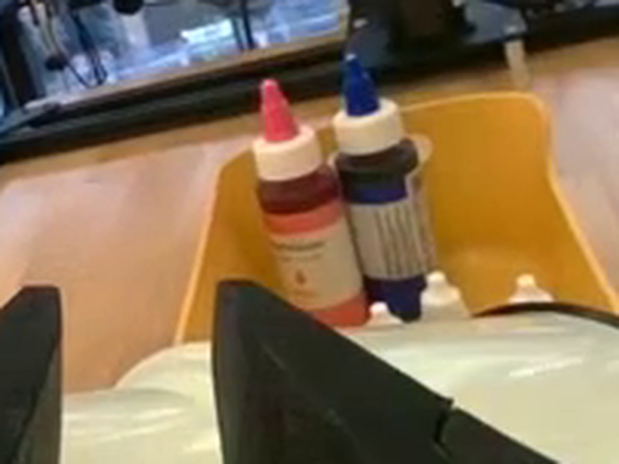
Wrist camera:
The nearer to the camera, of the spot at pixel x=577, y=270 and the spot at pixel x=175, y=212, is the spot at pixel x=577, y=270.
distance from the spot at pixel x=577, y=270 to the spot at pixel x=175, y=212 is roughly 12.7 inches
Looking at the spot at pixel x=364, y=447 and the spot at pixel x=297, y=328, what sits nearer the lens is the spot at pixel x=364, y=447.
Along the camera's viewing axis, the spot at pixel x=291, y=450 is 3.4 inches out.
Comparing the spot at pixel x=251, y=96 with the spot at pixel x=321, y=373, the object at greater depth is the spot at pixel x=251, y=96.
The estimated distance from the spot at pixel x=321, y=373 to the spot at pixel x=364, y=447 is 0.5 inches.
